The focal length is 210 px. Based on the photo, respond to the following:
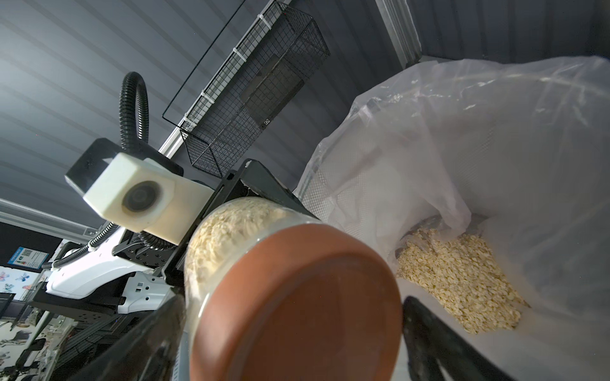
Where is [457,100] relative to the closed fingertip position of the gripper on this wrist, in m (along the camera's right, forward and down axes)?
(0.139, 0.087, -0.120)

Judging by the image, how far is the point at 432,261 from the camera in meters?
0.376

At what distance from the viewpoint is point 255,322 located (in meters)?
0.059

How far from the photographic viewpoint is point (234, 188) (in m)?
0.174

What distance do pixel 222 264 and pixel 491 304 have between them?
15.82 inches

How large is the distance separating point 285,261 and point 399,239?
414 mm

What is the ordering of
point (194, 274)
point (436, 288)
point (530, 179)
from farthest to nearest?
point (436, 288)
point (530, 179)
point (194, 274)

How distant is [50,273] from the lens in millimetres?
323

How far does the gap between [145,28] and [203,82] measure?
13.8 centimetres

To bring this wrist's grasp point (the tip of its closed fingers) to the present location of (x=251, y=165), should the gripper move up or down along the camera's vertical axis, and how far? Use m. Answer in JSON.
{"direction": "up", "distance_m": 0.068}

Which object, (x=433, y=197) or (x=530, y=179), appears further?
(x=433, y=197)

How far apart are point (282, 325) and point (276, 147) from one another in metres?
0.649

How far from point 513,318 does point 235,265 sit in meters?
0.404

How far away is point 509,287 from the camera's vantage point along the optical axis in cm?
30.3

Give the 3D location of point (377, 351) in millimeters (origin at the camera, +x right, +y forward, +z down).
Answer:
(32, 84, 60)

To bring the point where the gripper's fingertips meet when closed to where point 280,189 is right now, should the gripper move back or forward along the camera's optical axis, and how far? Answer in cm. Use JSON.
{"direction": "forward", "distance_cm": 7.4}

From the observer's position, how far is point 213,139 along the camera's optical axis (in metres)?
0.592

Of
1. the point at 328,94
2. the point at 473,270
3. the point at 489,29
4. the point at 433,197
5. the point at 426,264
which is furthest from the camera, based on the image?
the point at 328,94

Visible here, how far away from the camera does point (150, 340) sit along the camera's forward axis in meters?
0.074

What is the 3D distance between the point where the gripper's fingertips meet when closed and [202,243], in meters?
0.051

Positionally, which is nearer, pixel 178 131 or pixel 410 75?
pixel 410 75

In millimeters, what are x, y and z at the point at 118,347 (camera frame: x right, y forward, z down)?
(-55, 67, 47)

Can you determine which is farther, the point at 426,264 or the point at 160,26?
the point at 160,26

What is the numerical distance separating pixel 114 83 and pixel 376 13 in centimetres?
67.3

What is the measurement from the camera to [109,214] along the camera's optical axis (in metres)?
0.109

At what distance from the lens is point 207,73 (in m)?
0.524

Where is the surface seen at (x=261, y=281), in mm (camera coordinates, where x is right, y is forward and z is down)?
(-10, 63, 26)
